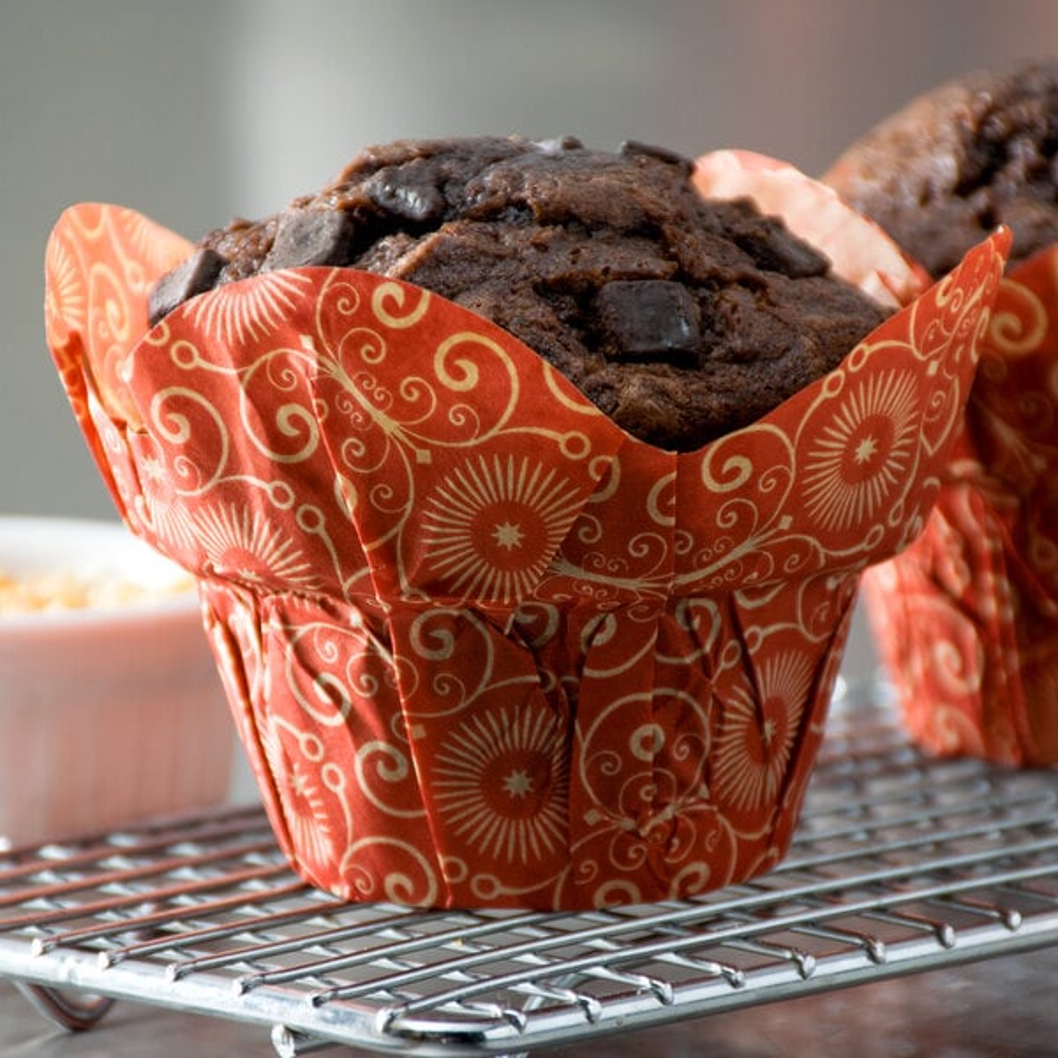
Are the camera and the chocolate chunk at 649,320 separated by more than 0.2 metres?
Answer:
Yes
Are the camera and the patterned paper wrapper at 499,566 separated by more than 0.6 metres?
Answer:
No
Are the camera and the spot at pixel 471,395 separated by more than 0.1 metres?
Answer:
Yes
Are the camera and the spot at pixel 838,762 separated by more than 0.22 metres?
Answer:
Yes
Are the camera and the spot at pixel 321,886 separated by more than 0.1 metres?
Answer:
Yes
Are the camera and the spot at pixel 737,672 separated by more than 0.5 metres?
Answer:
No
